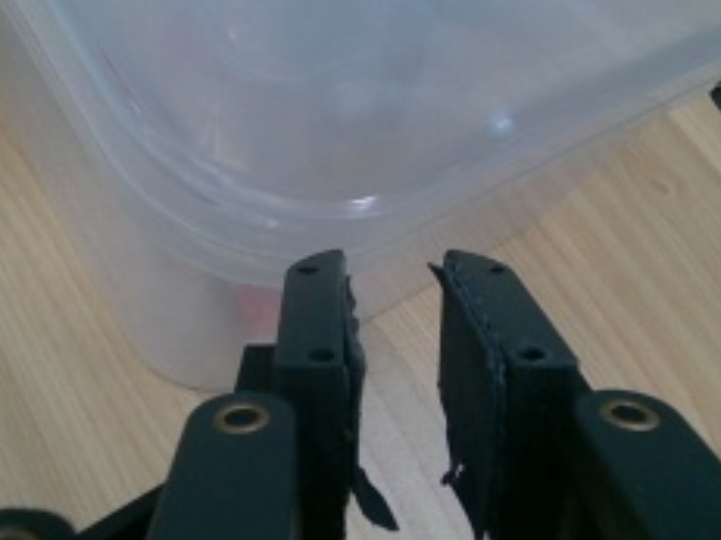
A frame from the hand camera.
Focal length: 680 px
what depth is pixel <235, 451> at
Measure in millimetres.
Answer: 65 mm
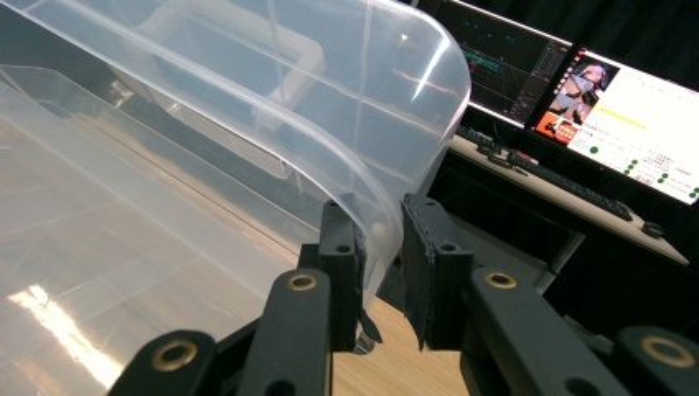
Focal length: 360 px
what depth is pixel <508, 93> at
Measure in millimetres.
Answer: 1431 mm
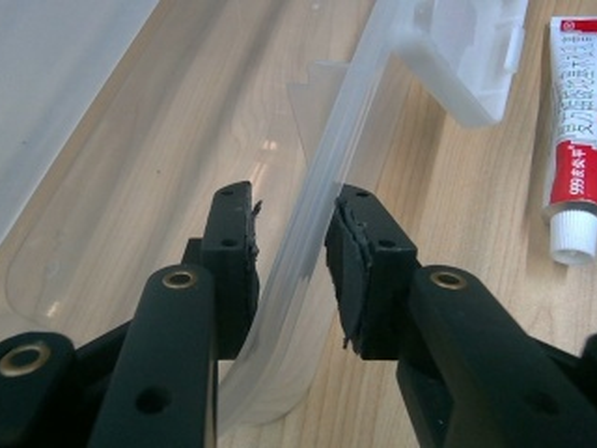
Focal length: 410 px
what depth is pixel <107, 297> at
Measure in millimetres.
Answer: 192 mm
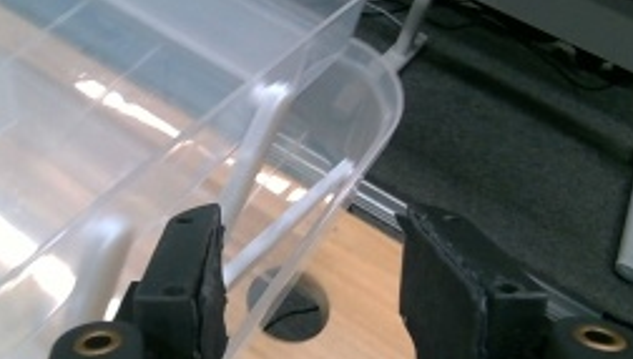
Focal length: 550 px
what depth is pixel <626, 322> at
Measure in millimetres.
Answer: 1189 mm
